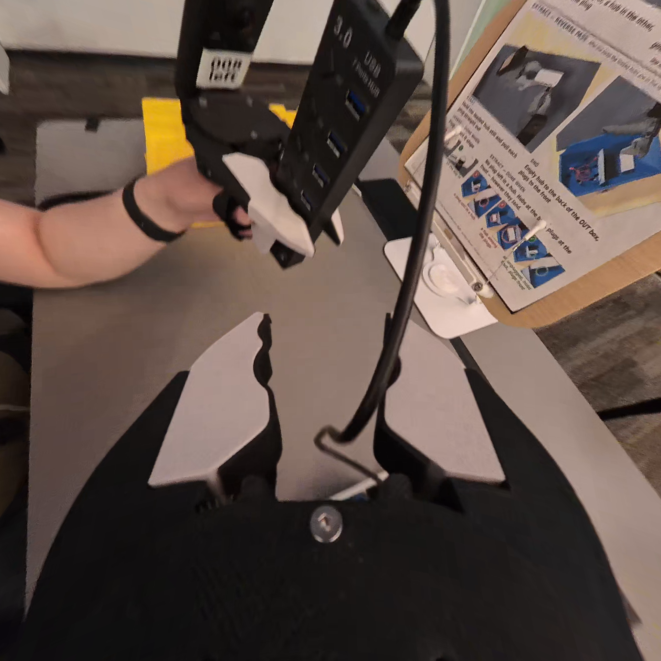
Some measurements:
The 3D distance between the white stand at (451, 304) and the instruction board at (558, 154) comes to 10.2 in.
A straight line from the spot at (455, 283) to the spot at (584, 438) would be 12.5 in long.
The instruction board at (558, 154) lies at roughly 11.6 in from the camera.
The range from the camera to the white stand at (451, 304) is 20.1 in.
